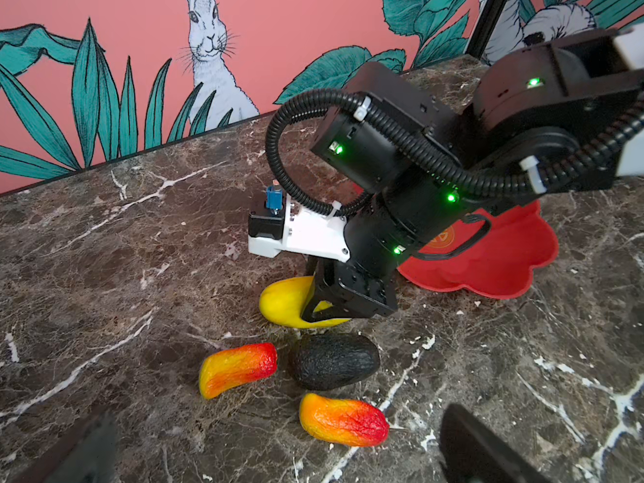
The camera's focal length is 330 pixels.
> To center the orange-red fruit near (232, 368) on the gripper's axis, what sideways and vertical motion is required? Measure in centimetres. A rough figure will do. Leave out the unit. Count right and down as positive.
-4, 16
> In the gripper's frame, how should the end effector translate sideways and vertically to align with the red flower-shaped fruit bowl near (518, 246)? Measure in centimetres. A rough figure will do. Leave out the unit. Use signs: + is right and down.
30, 10
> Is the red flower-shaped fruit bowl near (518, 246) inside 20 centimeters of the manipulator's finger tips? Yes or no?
no
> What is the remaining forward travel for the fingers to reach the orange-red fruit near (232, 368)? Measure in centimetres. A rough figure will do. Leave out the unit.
17
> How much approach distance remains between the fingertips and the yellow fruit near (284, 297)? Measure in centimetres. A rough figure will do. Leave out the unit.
22
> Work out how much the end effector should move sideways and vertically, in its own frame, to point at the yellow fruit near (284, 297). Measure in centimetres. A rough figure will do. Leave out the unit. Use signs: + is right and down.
1, 12
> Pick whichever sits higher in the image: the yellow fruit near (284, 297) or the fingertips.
the yellow fruit near (284, 297)
